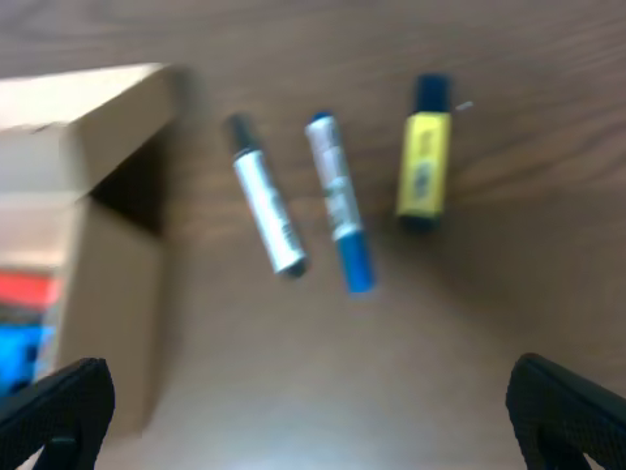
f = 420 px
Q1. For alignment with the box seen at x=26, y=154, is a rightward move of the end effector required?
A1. no

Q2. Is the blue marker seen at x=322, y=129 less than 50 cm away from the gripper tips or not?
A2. yes

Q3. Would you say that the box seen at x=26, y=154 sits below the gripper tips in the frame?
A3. No.

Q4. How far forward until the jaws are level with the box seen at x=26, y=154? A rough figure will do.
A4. Roughly 21 cm ahead of the tips.

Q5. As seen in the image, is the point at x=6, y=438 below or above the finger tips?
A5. The point at x=6, y=438 appears below the finger tips in the image.

